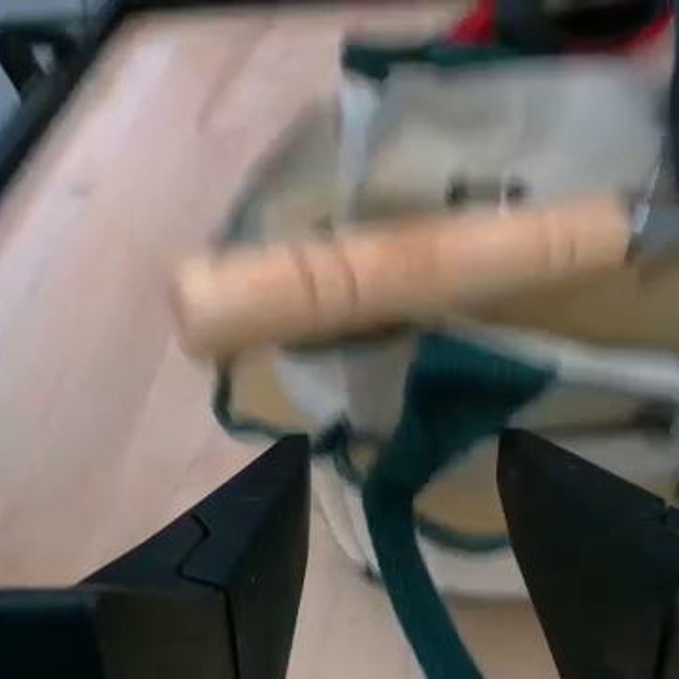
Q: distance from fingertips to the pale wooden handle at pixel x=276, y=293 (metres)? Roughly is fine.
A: 0.04 m
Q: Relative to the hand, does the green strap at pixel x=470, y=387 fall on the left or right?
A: right
